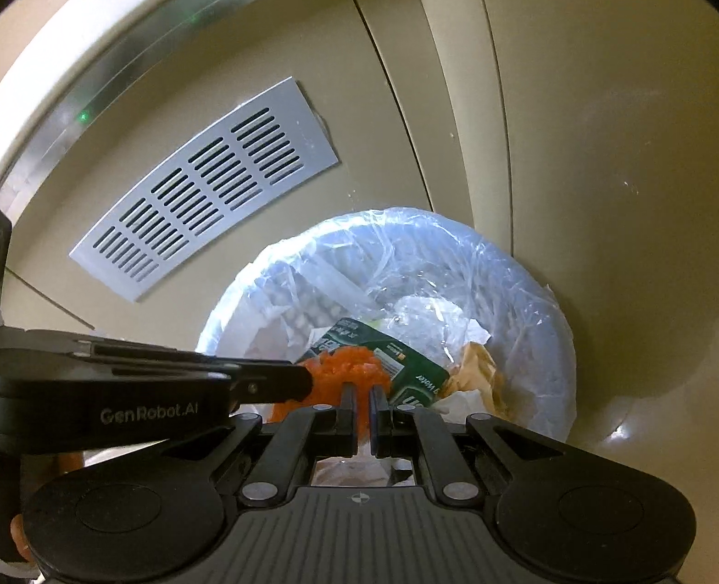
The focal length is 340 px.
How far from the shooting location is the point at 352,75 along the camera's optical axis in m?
0.180

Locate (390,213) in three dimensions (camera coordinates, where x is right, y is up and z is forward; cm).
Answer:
(2.0, 4.9, 20.8)

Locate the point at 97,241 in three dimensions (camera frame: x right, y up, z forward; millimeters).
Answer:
(-191, 39, 192)

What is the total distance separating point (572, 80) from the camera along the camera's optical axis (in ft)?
0.325

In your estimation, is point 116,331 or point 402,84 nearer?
point 402,84

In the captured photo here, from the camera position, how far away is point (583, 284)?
6.87 inches

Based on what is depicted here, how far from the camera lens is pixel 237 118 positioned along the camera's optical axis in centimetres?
17.7

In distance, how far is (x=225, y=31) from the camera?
5.23 inches

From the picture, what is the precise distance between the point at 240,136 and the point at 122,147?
0.077m

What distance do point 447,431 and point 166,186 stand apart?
0.215 meters

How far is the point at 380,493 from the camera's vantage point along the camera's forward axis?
0.173 feet

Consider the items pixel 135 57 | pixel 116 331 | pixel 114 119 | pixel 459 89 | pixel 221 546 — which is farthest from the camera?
pixel 116 331

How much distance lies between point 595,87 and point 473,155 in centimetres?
15.2

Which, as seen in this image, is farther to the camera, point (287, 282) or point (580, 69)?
point (287, 282)

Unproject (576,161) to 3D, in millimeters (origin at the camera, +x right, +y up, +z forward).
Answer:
(105, 63, 129)

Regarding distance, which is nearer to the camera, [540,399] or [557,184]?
[540,399]

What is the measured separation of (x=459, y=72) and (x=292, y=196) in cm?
14.8

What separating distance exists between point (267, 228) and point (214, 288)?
0.249 ft

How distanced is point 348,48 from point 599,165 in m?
0.153

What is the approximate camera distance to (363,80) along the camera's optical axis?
0.185m

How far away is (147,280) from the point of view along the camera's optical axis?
237 mm

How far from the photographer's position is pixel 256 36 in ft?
0.467

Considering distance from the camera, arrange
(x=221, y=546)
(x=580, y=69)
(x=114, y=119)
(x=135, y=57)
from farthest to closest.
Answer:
1. (x=114, y=119)
2. (x=135, y=57)
3. (x=580, y=69)
4. (x=221, y=546)
